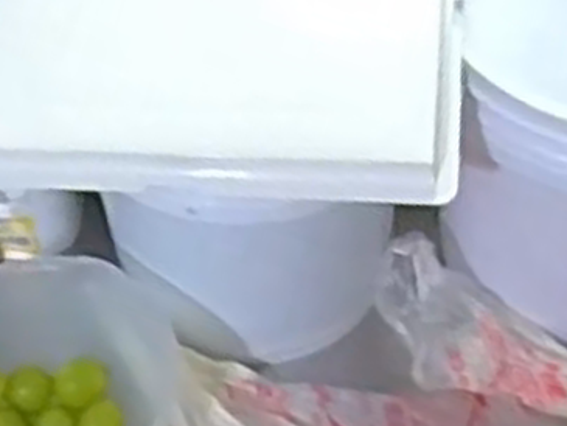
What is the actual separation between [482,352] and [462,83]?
0.564ft

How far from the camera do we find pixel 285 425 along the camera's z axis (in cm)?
71.4

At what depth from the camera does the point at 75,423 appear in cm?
70.7

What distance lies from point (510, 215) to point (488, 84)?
108 mm

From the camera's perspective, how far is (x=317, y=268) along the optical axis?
0.749 metres

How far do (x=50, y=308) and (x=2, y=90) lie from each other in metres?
0.136

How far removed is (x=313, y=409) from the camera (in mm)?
719

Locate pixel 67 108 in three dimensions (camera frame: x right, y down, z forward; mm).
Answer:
(-118, -57, 662)

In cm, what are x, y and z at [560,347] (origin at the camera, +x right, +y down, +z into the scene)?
(16.8, 8.1, 75.9)

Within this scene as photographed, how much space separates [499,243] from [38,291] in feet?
0.904

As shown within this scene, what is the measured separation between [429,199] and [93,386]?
9.64 inches

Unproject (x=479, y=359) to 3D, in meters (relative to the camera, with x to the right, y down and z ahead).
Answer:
(0.114, 0.086, 0.727)

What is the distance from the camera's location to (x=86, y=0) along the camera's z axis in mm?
706

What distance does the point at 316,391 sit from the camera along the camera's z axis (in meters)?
0.724

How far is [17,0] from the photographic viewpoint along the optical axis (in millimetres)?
703

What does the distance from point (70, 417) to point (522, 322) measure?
27.7 centimetres

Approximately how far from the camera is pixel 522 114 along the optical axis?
653 millimetres

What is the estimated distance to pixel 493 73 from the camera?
2.146 feet
